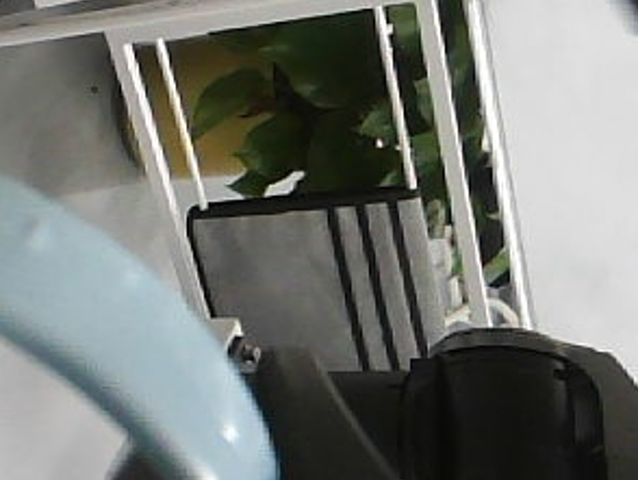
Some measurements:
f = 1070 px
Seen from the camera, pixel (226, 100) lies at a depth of 1.811 meters.
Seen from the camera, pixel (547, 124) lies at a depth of 1.156 meters.
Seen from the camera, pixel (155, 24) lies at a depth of 1.170 meters.
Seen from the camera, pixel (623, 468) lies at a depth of 0.450 meters.
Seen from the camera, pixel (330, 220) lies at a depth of 1.259 meters.
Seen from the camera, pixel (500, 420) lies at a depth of 0.442 meters.
